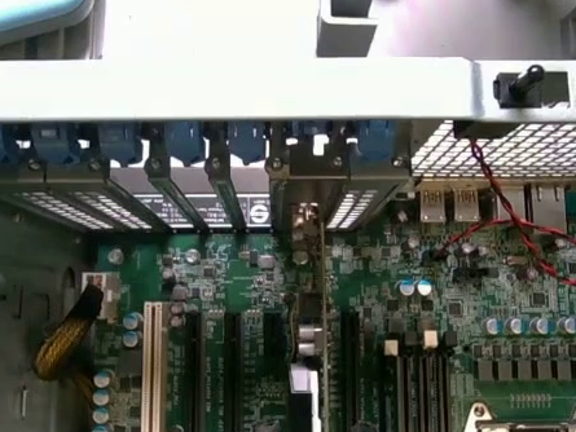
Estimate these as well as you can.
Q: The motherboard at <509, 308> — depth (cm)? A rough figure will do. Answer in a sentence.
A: Along the camera's viewing axis, the motherboard at <509, 308> is 28 centimeters out.
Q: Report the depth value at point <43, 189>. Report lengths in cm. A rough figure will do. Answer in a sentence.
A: Judging by eye, point <43, 189> is 18 centimeters from the camera.
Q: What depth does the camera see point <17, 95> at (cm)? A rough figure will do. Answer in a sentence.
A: Point <17, 95> sits 13 centimeters from the camera.
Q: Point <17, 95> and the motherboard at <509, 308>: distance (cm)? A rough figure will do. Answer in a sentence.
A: Taking depth into account, point <17, 95> and the motherboard at <509, 308> are 25 centimeters apart.
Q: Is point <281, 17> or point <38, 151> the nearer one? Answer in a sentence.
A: For point <281, 17> versus point <38, 151>, closer to the camera is point <38, 151>.
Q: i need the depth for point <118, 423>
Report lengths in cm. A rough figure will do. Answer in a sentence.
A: Along the camera's viewing axis, point <118, 423> is 26 centimeters out.
